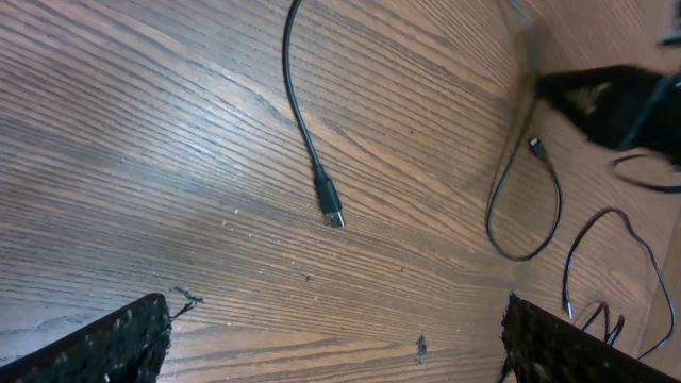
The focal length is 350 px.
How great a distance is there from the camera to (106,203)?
19.5 centimetres

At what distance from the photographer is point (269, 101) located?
0.236 m

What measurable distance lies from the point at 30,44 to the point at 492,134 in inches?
14.62

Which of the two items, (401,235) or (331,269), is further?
(401,235)

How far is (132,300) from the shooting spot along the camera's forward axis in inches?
8.19

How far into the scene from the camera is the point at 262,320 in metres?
0.255

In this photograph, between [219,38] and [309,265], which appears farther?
[309,265]

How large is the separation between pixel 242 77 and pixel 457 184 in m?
0.229

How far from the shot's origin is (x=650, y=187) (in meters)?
0.630

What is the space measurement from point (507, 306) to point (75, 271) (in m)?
0.437

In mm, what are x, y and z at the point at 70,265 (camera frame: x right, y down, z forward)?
(-150, 41, 190)

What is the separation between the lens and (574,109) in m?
0.328

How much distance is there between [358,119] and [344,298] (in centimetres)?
14.9

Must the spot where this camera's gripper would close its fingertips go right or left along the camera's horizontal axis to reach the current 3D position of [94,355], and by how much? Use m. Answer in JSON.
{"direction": "left", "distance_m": 0.047}

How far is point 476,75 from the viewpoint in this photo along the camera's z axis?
342 millimetres

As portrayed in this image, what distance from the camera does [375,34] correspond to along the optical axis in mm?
274

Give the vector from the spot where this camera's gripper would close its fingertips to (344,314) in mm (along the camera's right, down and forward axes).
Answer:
(3, 71, 200)

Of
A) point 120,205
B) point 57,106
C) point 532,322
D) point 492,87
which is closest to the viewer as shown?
point 532,322

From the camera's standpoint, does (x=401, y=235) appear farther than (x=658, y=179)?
No

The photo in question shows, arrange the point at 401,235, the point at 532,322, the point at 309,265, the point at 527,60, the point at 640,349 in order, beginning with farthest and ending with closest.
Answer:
the point at 640,349, the point at 527,60, the point at 401,235, the point at 309,265, the point at 532,322

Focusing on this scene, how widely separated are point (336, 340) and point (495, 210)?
226mm

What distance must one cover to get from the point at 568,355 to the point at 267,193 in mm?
203

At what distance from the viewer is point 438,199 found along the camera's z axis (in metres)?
0.337

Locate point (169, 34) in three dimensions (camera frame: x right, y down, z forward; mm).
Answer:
(-100, -92, 200)

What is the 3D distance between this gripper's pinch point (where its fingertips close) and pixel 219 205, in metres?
0.157

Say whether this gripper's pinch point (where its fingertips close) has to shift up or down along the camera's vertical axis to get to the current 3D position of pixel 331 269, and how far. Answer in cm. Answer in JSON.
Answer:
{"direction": "down", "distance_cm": 2.9}

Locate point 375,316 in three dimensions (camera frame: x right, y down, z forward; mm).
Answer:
(30, 113, 314)
